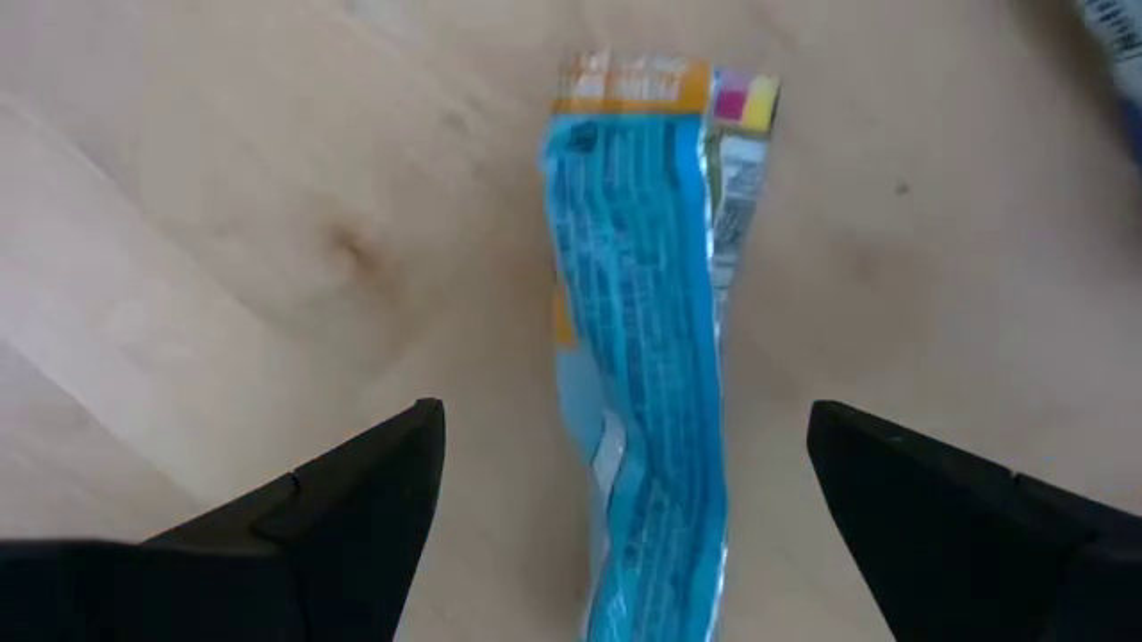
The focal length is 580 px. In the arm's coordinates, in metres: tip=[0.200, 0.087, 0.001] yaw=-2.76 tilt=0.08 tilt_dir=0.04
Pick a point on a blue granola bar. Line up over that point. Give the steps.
Blue granola bar: pixel (643, 391)
Where the gripper would land: (630, 423)
Gap right in the image ≈ 0.001 m
Gap up in the image ≈ 0.010 m
Image right, in the arm's axes = (cos(yaw), sin(yaw)) = (cos(-2.76), sin(-2.76)) = (-0.928, -0.372)
Image up, in the arm's axes = (-sin(yaw), cos(yaw)) = (0.372, -0.928)
Move = gap right × image right + gap up × image up = 0.001 × (-0.928, -0.372) + 0.010 × (0.372, -0.928) = (0.003, -0.010) m
New position = tip + move = (0.200, 0.087) + (0.003, -0.010) = (0.203, 0.077) m
Distance to move = √(0.003² + (-0.010)²) = 0.010 m
Lined up before the move (within 0.02 m)? 0.010 < 0.02, so yes
